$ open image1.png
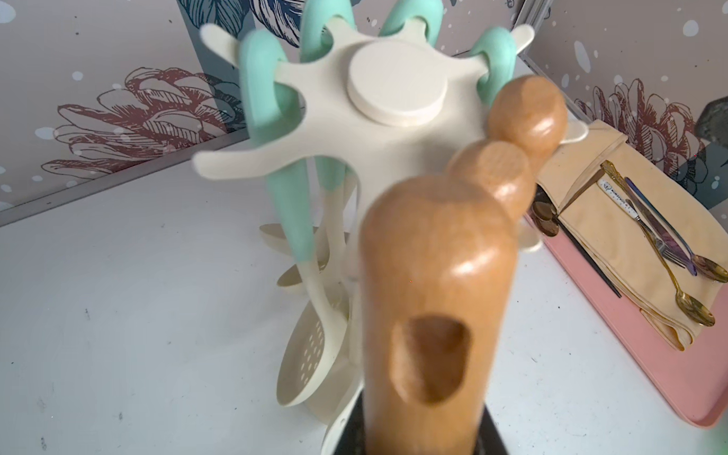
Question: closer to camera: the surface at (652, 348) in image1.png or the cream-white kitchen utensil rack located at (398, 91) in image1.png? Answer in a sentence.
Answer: That's the cream-white kitchen utensil rack located at (398, 91) in image1.png.

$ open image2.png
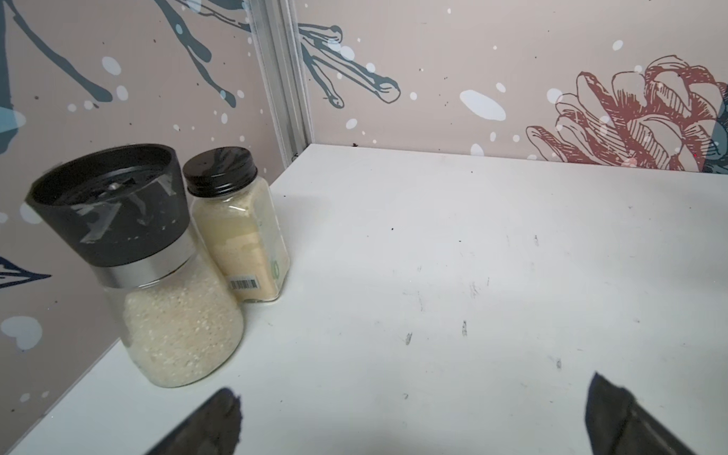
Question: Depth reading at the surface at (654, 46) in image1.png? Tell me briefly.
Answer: Roughly 54.1 cm from the viewpoint.

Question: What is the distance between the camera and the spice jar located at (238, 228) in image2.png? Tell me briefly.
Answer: 25.3 cm from the camera.

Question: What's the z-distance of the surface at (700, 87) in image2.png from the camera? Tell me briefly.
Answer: 35.6 cm from the camera.

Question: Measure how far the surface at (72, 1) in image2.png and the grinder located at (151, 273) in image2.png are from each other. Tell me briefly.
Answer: Roughly 21.4 cm in a straight line.

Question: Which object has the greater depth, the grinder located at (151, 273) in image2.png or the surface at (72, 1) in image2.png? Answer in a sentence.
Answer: The surface at (72, 1) in image2.png is more distant.

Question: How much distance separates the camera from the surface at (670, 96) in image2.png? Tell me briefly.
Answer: 37.0 cm from the camera.

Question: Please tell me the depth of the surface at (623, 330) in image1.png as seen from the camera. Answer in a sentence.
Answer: It's roughly 47.3 cm from the lens.

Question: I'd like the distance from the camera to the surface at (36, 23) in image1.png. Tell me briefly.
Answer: About 40.2 cm.

